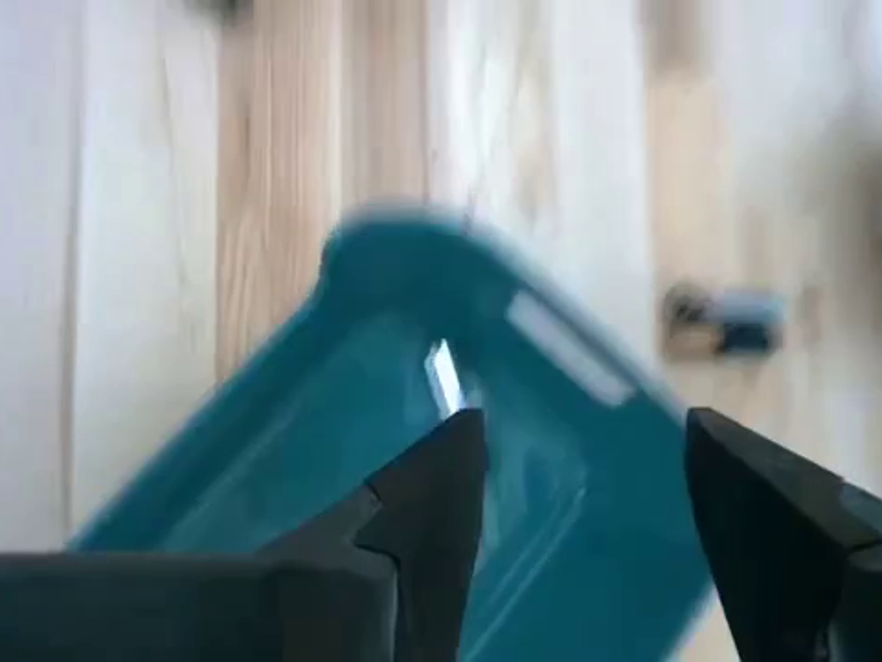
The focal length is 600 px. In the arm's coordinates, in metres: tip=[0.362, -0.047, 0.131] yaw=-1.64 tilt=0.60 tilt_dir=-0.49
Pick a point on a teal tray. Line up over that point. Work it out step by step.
Teal tray: pixel (430, 330)
Where the gripper would land: (463, 438)
Error right in the image ≈ -0.016 m
Error up in the image ≈ 0.040 m
Image right, in the arm's axes = (cos(yaw), sin(yaw)) = (cos(-1.64), sin(-1.64)) = (-0.069, -0.998)
Image up, in the arm's axes = (-sin(yaw), cos(yaw)) = (0.998, -0.069)
Move = error right * image right + error up * image up = -0.016 * (-0.069, -0.998) + 0.040 * (0.998, -0.069) = (0.041, 0.013) m
Target = tip + move = (0.362, -0.047) + (0.041, 0.013) = (0.403, -0.034) m
Distance to move = sqrt(0.041^2 + 0.013^2) = 0.043 m
Already lined up (within 0.02 m)? 0.043 >= 0.02, so no
